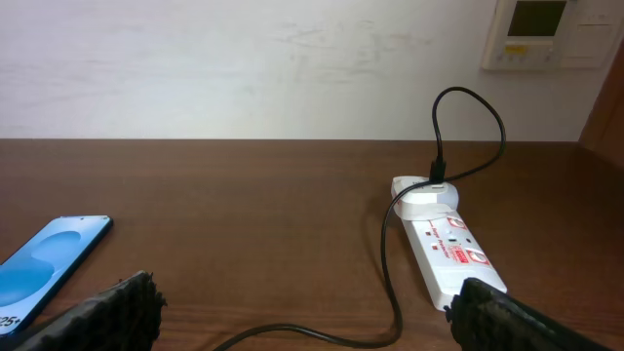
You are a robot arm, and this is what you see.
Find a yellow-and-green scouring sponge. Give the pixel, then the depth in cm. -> Can't see any yellow-and-green scouring sponge
